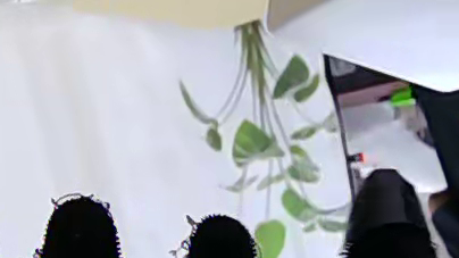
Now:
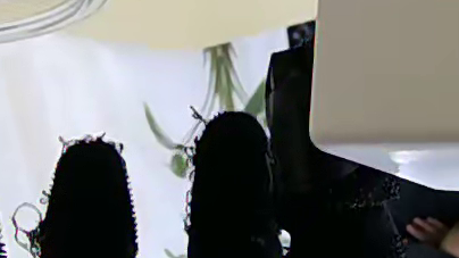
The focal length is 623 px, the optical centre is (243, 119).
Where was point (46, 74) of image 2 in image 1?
[88, 52]
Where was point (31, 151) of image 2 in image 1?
[77, 123]
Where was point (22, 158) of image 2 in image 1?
[69, 129]
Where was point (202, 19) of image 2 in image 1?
out of view
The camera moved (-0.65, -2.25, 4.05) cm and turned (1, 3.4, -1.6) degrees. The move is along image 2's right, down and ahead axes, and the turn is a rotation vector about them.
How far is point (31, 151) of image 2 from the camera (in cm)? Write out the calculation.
Match in image 1: (77, 123)
Lens distortion: small
Without the rotation = (77, 123) rotated by (-1, -3.4, 1.6) degrees = (36, 129)
Parallax in y = 129 - 151 = -22 px
Pixels from centre = 129 - 119 = 10 px
Depth = (focal length · move down - pixels from centre · move ahead) / parallax = (623 · (-2.25) - 10 · 4.05) / (-22) = (-1401.75 - 40.5) / (-22) = -1442.25 / (-22) = 65.6 cm
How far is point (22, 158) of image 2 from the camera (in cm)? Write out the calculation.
Match in image 1: (69, 129)
Lens distortion: small
Without the rotation = (69, 129) rotated by (-1, -3.4, 1.6) degrees = (28, 135)
Parallax in y = 135 - 158 = -23 px
Pixels from centre = 135 - 119 = 16 px
Depth = (focal length · move down - pixels from centre · move ahead) / parallax = (623 · (-2.25) - 16 · 4.05) / (-23) = (-1401.75 - 64.8) / (-23) = -1466.55 / (-23) = 63.8 cm
